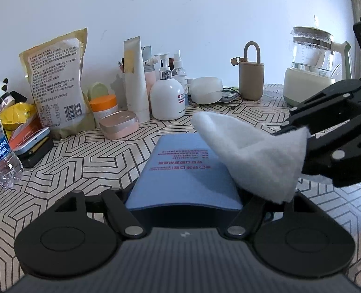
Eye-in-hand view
<question>I need the actual distance from the table at (72, 163) to the flat blue rectangular container at (182, 172), not the on-screen one. I need it in centimeters. Leave out the unit.</question>
<answer>23.3</answer>
<question>What is the distance between the folded white wipe cloth at (252, 154) and point (62, 53), measured point to point? I need it in centimeters. Leave out the unit.</question>
<answer>39.4</answer>
<question>how far away is the folded white wipe cloth at (252, 154) from the camera in this shot
I need it in centimeters. Leave out the unit.</question>
<answer>8.4</answer>
<question>Could you estimate how far point (296, 15) is from the camera? I need it in centimeters. Leave out the unit.</question>
<answer>55.8</answer>
<question>What's the length of the vector from point (191, 184) to point (181, 69)? I need it in centimeters. Leave out the unit.</question>
<answer>36.4</answer>
<question>If I'm looking through this camera, how far away is the table at (72, 163)? I need it in centimeters. Leave out the unit.</question>
<answer>25.5</answer>
<question>Give me the range from the camera to the flat blue rectangular container at (182, 172). I need it in centimeters. Leave out the unit.</question>
<answer>11.2</answer>
<question>Depth to point (313, 161), please. I need it in centimeters. Leave out the unit.</question>
<answer>7.3</answer>
